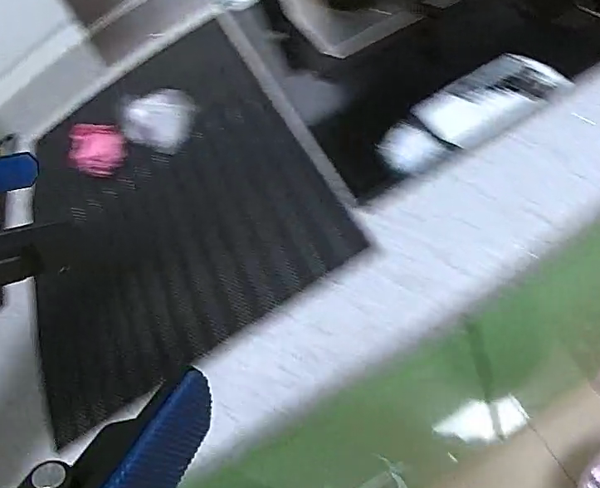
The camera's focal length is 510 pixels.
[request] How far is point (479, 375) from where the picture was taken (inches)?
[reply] 18.1in
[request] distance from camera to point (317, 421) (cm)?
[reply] 34.3cm
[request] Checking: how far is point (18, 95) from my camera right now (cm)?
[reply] 61.2cm
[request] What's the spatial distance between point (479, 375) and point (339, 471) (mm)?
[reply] 176mm
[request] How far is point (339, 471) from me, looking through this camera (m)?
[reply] 0.492m
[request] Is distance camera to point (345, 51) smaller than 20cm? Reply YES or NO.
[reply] NO
